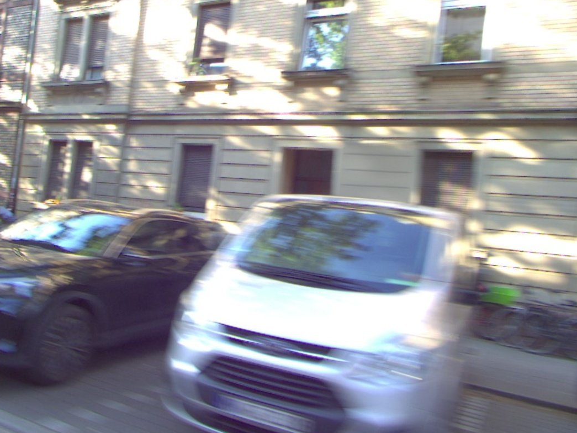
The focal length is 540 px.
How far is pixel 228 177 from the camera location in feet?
42.5

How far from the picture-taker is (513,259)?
1043 centimetres

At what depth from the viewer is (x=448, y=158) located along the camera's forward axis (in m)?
11.3

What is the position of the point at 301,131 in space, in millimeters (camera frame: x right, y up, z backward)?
(265, 1821, -12316)

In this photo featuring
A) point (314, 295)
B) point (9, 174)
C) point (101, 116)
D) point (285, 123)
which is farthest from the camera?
point (9, 174)

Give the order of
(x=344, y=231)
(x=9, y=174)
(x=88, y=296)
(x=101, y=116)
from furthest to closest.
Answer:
1. (x=9, y=174)
2. (x=101, y=116)
3. (x=344, y=231)
4. (x=88, y=296)

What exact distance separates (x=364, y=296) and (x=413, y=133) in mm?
8289

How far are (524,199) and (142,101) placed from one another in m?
9.34

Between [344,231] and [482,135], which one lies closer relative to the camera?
[344,231]

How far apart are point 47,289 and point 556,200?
8984 millimetres

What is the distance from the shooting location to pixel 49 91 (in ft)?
50.2

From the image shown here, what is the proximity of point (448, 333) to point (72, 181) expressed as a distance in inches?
529

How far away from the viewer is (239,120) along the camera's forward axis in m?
12.8

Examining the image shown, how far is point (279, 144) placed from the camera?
1252 cm

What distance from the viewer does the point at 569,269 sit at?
10077mm

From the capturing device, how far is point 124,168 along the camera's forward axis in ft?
46.6

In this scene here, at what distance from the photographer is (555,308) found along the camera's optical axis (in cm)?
1001

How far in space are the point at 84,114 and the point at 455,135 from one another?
9602 millimetres

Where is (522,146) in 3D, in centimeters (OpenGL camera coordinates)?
(426, 122, -1056)

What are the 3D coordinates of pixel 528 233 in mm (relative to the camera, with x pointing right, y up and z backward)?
(4318, -316, -10392)

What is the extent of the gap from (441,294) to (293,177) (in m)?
9.73

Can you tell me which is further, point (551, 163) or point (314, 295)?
point (551, 163)
